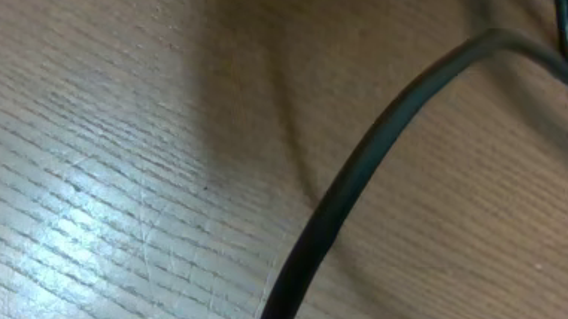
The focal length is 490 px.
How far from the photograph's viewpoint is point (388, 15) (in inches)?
6.76

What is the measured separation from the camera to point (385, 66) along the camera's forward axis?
0.574 feet

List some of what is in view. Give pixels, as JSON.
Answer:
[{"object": "long thin black cable", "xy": [351, 187]}]

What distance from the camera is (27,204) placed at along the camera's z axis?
0.16 meters

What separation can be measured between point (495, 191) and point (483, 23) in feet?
0.20

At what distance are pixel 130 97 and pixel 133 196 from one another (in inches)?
1.37

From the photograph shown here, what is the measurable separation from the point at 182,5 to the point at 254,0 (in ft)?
0.08

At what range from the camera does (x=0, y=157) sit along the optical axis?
0.16m

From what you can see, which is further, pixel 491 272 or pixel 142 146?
pixel 491 272

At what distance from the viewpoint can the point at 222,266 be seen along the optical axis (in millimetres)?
180

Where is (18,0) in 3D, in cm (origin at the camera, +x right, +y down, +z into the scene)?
(-8.5, -5.1, 15.1)

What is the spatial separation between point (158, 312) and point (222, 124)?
0.08 m

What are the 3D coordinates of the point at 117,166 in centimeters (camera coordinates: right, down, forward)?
(-5.9, 0.2, 16.6)

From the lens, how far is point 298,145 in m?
0.17

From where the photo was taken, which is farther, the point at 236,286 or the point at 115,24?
the point at 236,286

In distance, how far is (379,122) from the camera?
177 mm

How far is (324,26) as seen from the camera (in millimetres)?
169

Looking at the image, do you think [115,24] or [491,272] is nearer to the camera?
[115,24]
